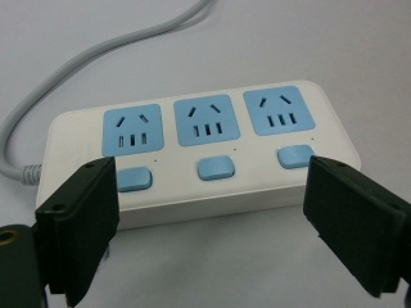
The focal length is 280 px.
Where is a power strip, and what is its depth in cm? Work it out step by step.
Pixel: (201, 151)
Opposite edges: (42, 177), (347, 135)
Apparent size = sqrt((347 - 42)^2 + (177 - 135)^2) = 308 px
True size: about 16.6 cm
Distance = focal length * true size / apparent size = 280 * 16.6 / 308 = 15.1 cm
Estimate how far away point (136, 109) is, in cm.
16.8
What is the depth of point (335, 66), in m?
0.223
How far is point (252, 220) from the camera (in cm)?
15.9
